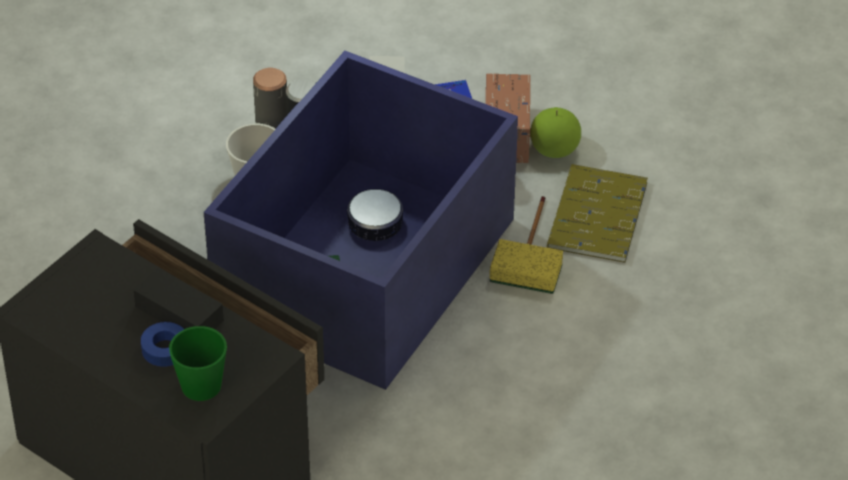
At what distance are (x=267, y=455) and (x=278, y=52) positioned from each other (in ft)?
3.23

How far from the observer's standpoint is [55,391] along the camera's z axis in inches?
137.70

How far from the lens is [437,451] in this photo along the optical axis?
366.2cm

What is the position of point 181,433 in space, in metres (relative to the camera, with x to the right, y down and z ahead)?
(-0.315, 0.251, 3.336)

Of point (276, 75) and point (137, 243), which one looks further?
point (276, 75)

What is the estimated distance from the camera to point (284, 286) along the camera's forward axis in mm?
3702

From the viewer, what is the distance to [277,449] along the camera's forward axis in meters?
3.49

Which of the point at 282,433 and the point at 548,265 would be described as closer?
the point at 282,433

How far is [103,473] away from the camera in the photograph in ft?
11.66

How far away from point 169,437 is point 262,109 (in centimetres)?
81.4

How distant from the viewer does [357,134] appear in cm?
402.3

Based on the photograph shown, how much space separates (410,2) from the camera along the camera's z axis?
4342mm

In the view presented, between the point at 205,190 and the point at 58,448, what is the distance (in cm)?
59.2

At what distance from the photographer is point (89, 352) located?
135.01 inches

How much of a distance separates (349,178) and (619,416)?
2.062 feet

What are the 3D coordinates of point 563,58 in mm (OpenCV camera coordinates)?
(231, -300, 4245)

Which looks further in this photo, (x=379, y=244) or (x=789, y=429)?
(x=379, y=244)
